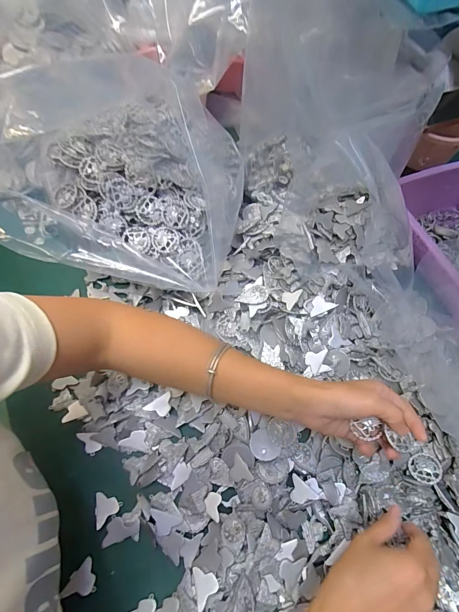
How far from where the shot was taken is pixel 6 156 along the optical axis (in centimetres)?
55.9

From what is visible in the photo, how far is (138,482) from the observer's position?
35.9 cm

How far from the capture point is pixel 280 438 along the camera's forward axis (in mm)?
357

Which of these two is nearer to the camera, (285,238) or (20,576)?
(20,576)

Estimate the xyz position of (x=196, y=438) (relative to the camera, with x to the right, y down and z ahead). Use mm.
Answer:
(-37, 162, 378)

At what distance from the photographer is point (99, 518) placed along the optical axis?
0.339m

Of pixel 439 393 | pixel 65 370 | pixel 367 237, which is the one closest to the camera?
pixel 65 370

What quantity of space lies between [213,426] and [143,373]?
11.5cm

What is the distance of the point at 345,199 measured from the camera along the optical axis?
1.502 ft

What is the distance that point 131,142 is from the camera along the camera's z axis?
1.489 ft

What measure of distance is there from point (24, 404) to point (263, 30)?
1.992 ft

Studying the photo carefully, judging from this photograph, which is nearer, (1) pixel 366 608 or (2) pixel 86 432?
(1) pixel 366 608

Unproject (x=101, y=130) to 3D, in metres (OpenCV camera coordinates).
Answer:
(-0.153, -0.215, 0.459)

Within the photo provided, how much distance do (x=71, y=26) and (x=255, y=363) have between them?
2.088 feet

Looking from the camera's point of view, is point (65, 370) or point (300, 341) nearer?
point (65, 370)

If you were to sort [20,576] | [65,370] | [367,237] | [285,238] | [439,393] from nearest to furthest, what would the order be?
[20,576], [65,370], [439,393], [367,237], [285,238]

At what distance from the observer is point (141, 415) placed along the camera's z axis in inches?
15.36

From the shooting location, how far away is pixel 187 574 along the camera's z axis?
0.308 m

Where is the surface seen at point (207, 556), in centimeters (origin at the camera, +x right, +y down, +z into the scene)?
(-2.1, 26.3, 31.1)

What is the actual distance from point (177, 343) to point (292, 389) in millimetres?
120

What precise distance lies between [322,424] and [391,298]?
23.2cm

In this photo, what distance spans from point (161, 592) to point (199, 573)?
0.042 metres

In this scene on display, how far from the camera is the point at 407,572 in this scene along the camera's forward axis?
21.3cm
